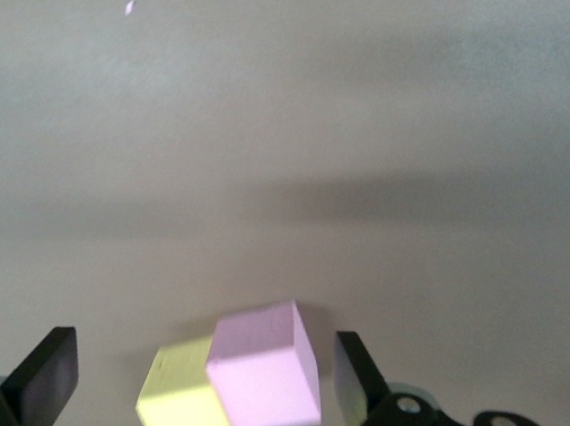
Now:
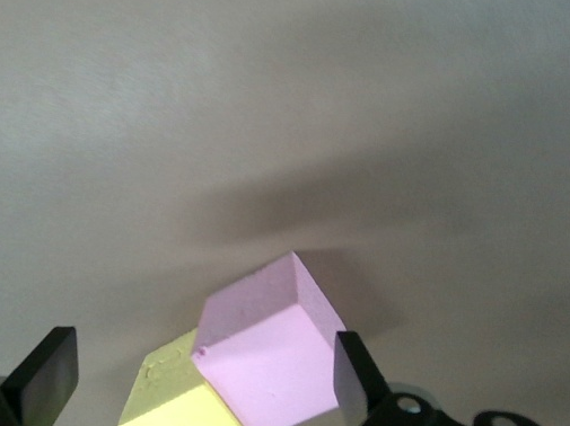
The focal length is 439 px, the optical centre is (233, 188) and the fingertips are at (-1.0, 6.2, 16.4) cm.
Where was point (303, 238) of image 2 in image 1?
[302, 291]
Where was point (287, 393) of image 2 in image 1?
[268, 408]
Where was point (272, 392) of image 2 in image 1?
[258, 405]
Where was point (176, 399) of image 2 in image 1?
[187, 392]
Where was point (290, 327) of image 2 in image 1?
[283, 362]
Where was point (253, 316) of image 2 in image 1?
[257, 345]
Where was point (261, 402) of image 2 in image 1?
[248, 410]
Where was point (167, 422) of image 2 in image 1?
[176, 407]
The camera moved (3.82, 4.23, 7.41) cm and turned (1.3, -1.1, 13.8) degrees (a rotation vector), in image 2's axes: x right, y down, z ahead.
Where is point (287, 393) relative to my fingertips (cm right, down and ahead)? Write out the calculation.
Same point in image 1: (268, 408)
Lens distortion: small
Without the rotation = (268, 408) rotated by (-1.3, 1.1, -13.8) degrees = (330, 405)
Shift in x = 330 − 287 = 43 px
Pixels from centre = 330 − 233 = 97 px
Depth = (focal length × move right − pixels from centre × move ahead) / shift = (439 × 3.82 − 97 × 7.41) / 43 = (1676.98 − 718.77) / 43 = 958.21 / 43 = 22.3 cm
Right of the camera = (x − centre x) × depth / focal length = (287 − 233) × 22.3 / 439 = 2.7 cm
Down from the camera = (y − centre y) × depth / focal length = (393 − 188) × 22.3 / 439 = 10.4 cm
From the fingertips = (right, down, depth) − fingertips = (2.7, 10.4, 22.3) − (-1.0, 6.2, 16.4) = (3.7, 4.2, 5.9) cm
Between the fingers? no
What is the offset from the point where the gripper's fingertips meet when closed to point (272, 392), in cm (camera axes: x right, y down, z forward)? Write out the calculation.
Same point in image 1: (258, 405)
Lens distortion: small
Without the rotation = (258, 405) rotated by (-1.3, 1.1, -13.8) degrees = (320, 405)
Shift in x = 320 − 272 = 48 px
Pixels from centre = 320 − 233 = 87 px
Depth = (focal length × move right − pixels from centre × move ahead) / shift = (439 × 3.82 − 87 × 7.41) / 48 = (1676.98 − 644.67) / 48 = 1032.31 / 48 = 21.5 cm
Right of the camera = (x − centre x) × depth / focal length = (272 − 233) × 21.5 / 439 = 1.9 cm
Down from the camera = (y − centre y) × depth / focal length = (392 − 188) × 21.5 / 439 = 10.0 cm
From the fingertips = (right, down, depth) − fingertips = (1.9, 10.0, 21.5) − (-1.0, 6.2, 16.4) = (2.9, 3.8, 5.1) cm
Between the fingers? no
